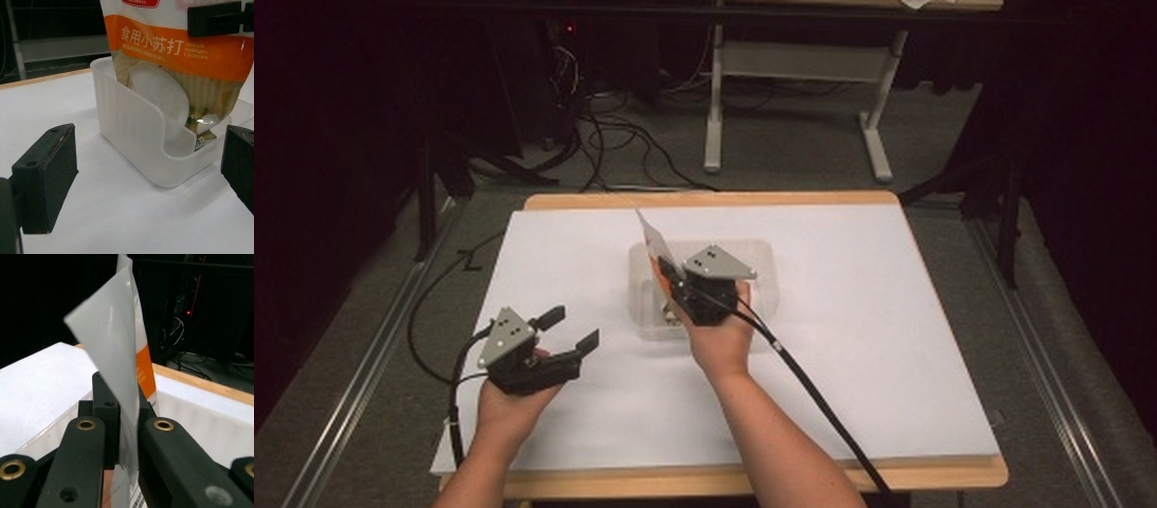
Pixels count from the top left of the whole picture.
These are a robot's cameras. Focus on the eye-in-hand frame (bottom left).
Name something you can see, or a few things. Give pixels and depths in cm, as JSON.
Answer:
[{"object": "pouch", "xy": [115, 344], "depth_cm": 6.8}]

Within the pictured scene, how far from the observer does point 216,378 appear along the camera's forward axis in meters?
1.672

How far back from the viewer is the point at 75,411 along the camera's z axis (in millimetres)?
181

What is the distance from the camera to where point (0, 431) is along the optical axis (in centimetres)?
27.0

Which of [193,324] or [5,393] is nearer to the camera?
[5,393]

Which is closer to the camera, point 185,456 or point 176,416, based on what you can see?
point 185,456

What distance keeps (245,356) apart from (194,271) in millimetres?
992

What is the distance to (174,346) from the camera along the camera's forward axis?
1.798 m

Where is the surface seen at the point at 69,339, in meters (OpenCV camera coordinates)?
(-0.340, -0.246, 1.321)

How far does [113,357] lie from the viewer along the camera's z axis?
0.221 ft

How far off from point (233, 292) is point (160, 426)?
1.574m

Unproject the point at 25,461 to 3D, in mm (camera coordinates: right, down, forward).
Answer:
(-26, 21, 57)

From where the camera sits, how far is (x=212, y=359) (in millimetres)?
1892

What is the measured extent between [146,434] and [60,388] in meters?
0.300

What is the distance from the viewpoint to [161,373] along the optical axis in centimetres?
41.8

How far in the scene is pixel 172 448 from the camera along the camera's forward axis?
64 millimetres

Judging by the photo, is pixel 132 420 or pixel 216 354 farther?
pixel 216 354
